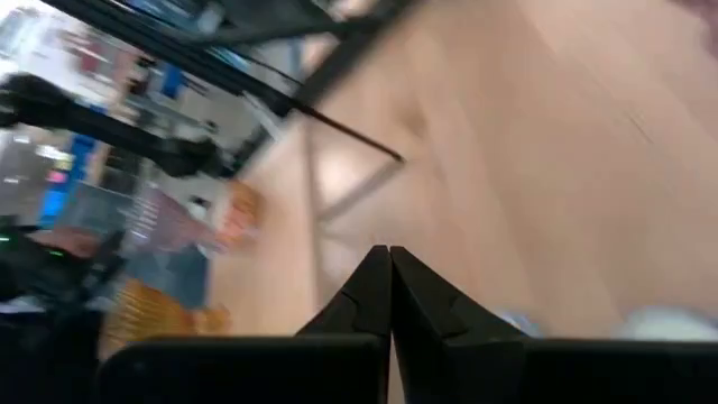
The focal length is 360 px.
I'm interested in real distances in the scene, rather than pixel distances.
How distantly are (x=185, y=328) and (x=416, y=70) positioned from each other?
0.395 m

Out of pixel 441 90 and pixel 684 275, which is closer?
pixel 684 275

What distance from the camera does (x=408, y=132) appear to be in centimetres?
44.9

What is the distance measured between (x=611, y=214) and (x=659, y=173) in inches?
1.54

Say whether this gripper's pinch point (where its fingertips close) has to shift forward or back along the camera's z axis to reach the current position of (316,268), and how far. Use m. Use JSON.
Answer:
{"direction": "forward", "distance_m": 0.157}

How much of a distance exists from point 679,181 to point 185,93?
454.5cm

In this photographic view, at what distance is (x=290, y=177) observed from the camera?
333 mm

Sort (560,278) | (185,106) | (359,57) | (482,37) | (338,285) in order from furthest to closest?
(185,106) > (359,57) > (338,285) > (482,37) > (560,278)

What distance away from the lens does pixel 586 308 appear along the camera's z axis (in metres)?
0.255

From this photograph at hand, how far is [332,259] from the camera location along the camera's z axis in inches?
19.37

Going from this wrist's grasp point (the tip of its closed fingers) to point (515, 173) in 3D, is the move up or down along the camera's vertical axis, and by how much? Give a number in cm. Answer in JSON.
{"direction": "up", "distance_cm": 4.3}

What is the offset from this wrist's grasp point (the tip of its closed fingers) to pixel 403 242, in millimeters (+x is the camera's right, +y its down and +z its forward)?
(40, 28, 294)

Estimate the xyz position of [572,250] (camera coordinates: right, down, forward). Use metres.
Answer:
(0.162, 0.038, 0.273)

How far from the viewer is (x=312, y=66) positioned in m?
0.671

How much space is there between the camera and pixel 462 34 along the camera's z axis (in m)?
0.428

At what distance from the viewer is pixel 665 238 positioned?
9.16 inches

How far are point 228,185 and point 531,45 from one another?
0.322 m

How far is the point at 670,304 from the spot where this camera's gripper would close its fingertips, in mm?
219

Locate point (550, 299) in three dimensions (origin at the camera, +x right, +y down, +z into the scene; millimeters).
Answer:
(146, 74, 274)

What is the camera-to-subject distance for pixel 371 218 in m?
0.456

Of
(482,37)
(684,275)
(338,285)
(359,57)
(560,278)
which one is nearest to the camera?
(684,275)

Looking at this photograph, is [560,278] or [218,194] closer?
[560,278]

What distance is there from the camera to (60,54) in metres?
4.111

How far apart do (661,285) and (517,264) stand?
94 mm

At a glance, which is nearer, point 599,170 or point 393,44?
point 599,170

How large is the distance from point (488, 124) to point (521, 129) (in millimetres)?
37

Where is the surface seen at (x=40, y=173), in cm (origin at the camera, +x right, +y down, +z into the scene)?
(-278.8, -24.0, 317.6)
